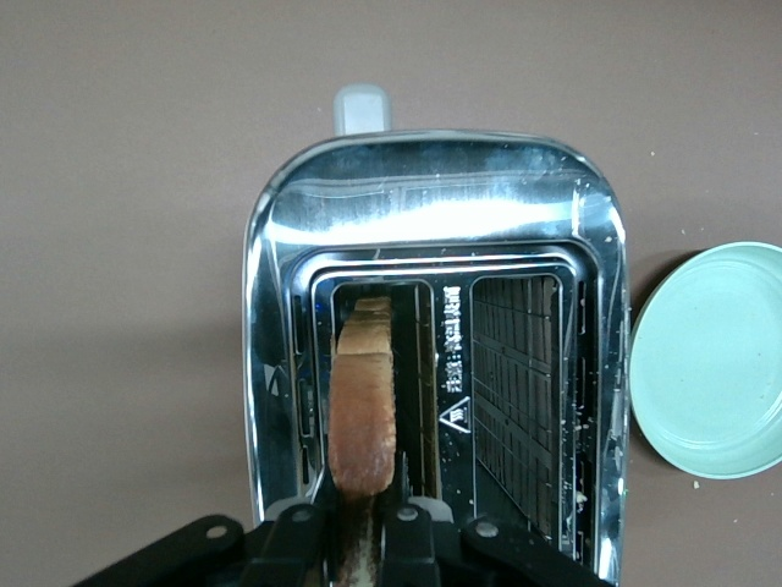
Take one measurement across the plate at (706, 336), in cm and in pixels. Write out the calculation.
Actual size ≈ 19.1 cm
Opposite edges: (705, 252), (705, 476)
Size in pixels = 476 - 252 = 224 px
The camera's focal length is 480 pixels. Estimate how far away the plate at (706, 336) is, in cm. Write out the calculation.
Depth = focal length * actual size / size in pixels = 480 * 19.1 / 224 = 40.9 cm
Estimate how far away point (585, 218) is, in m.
0.187
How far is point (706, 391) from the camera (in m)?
0.408
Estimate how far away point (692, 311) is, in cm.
39.7
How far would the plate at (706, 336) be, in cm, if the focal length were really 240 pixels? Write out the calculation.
Depth = focal length * actual size / size in pixels = 240 * 19.1 / 224 = 20.5 cm
